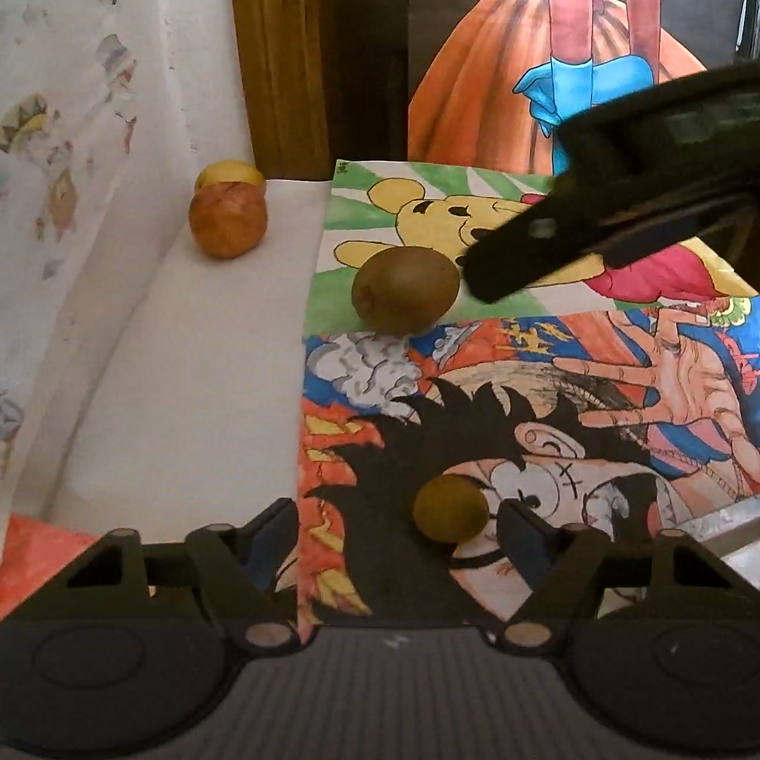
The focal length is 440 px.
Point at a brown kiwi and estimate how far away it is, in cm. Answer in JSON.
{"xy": [405, 290], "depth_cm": 22.4}
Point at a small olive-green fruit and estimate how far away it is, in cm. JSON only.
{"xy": [450, 507], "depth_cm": 16.3}
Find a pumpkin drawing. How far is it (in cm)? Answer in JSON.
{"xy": [489, 75], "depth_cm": 50.0}
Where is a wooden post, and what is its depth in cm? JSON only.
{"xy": [282, 75], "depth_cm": 31.5}
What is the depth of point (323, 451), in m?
0.201
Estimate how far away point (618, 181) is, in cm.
7.9
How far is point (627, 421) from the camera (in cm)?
21.3
